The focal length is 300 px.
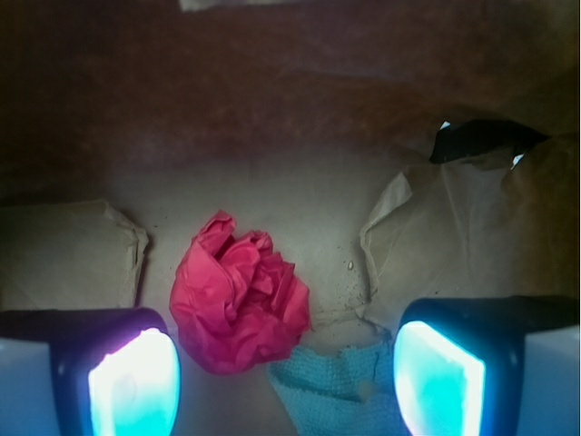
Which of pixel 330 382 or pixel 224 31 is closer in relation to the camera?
pixel 224 31

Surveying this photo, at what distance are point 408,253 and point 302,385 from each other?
0.08 metres

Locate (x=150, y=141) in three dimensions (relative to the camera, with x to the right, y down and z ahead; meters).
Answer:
(-0.057, -0.036, 0.134)

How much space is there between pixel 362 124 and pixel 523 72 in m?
0.08

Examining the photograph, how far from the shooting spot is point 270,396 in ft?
0.42

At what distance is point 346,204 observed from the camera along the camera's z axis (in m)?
0.15

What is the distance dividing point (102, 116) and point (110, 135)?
0.01m

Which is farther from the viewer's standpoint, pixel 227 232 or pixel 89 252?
pixel 89 252

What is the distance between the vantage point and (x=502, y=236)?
13.8 centimetres

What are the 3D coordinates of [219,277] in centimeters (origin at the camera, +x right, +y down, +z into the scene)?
(-1.8, 1.8, 9.4)

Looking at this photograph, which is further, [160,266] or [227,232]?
[160,266]

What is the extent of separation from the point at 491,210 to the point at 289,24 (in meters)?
0.13

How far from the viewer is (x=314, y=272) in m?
0.14

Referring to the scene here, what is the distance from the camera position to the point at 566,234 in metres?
0.11

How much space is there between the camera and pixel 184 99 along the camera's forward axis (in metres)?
0.12

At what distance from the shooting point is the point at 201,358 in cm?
8.6

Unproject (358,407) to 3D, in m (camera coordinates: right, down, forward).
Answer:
(0.032, 0.073, 0.114)

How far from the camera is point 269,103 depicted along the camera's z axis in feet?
0.41

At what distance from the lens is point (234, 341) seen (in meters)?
0.09

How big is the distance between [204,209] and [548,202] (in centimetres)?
15.3
